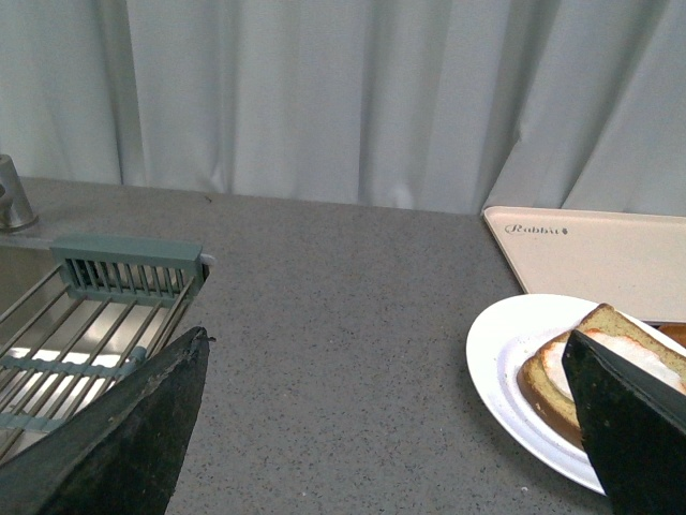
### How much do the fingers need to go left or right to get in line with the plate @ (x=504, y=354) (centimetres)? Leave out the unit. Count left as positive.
-14.7

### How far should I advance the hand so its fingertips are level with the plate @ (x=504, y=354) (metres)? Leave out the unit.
0.235

